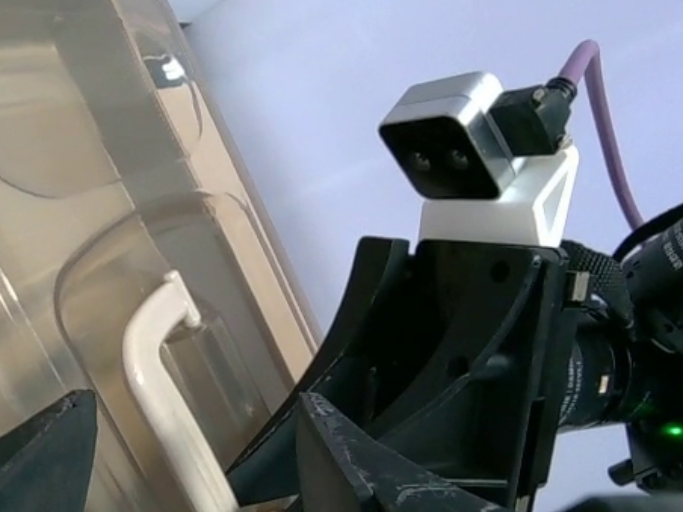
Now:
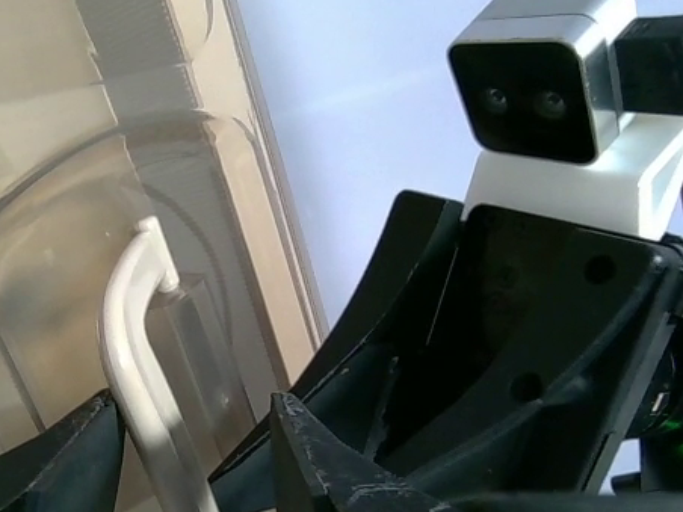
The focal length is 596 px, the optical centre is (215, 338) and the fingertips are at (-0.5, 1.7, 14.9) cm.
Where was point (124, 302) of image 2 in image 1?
[144, 334]
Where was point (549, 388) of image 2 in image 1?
[473, 365]
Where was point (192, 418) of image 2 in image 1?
[219, 425]
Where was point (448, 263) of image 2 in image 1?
[402, 287]
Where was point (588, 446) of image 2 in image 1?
[519, 409]
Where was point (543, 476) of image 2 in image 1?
[493, 439]
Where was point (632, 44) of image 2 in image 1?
[501, 110]
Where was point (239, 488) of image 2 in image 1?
[253, 477]
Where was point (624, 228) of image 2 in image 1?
[528, 241]
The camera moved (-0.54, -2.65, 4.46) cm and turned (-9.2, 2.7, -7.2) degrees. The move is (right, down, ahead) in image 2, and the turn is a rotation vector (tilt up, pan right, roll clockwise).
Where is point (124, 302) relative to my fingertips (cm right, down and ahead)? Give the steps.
In image 1: (144, 334)
Lens distortion: small
Without the rotation = (144, 334) rotated by (9.2, -2.7, 7.2) degrees = (121, 226)
Parallax in y = 226 - 302 = -76 px
Pixels from centre = 226 - 338 = -112 px
Depth = (focal length · move down - pixels from centre · move ahead) / parallax = (596 · (-2.65) - (-112) · 4.46) / (-76) = (-1579.4 - (-499.52)) / (-76) = -1079.88 / (-76) = 14.2 cm
Right of the camera = (x - centre x) · depth / focal length = (124 - 215) · 14.2 / 596 = -2.2 cm
Down from the camera = (y - centre y) · depth / focal length = (302 - 338) · 14.2 / 596 = -0.9 cm
From the fingertips = (right, down, depth) - fingertips = (-2.2, -0.9, 14.2) - (-0.5, 1.7, 14.9) = (-1.7, -2.6, -0.7) cm
Would the fingertips close on that exact spot? no
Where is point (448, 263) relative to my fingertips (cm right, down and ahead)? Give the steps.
In image 1: (402, 287)
Lens distortion: small
Without the rotation = (402, 287) rotated by (9.2, -2.7, 7.2) degrees = (387, 213)
Parallax in x = 387 - 448 = -61 px
Pixels from centre = 387 - 215 = 172 px
Depth = (focal length · move right - pixels from centre · move ahead) / parallax = (596 · (-0.54) - 172 · 4.46) / (-61) = (-321.84 - 767.12) / (-61) = -1088.96 / (-61) = 17.9 cm
Right of the camera = (x - centre x) · depth / focal length = (448 - 215) · 17.9 / 596 = 7.0 cm
Down from the camera = (y - centre y) · depth / focal length = (263 - 338) · 17.9 / 596 = -2.3 cm
From the fingertips = (right, down, depth) - fingertips = (7.0, -2.3, 17.9) - (-0.5, 1.7, 14.9) = (7.5, -4.0, 3.0) cm
Would the fingertips close on that exact spot? no
